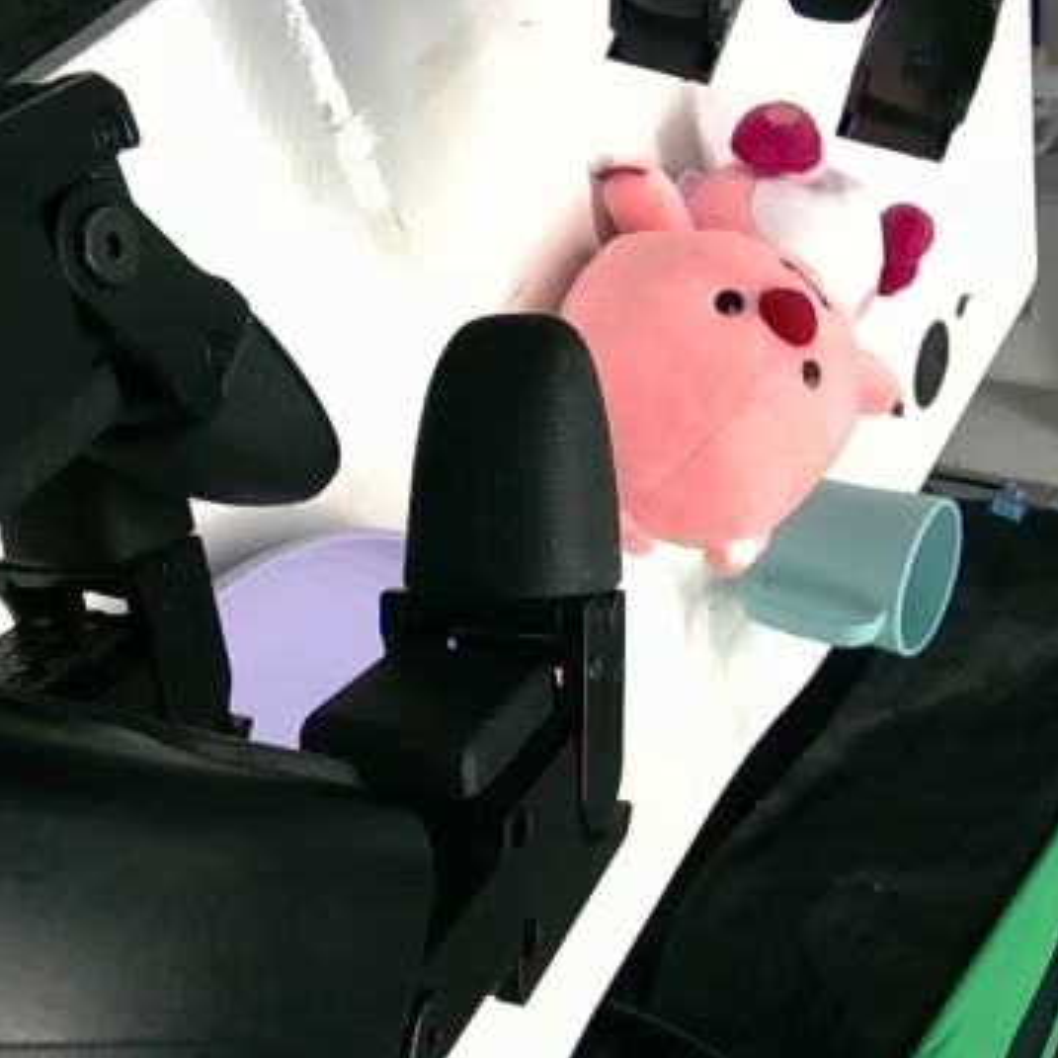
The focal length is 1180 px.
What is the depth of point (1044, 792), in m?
1.02
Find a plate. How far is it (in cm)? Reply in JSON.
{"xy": [303, 629], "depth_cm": 37.6}
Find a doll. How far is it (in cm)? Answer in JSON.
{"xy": [715, 386], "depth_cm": 41.4}
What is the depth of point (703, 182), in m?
0.47
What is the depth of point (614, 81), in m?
0.45
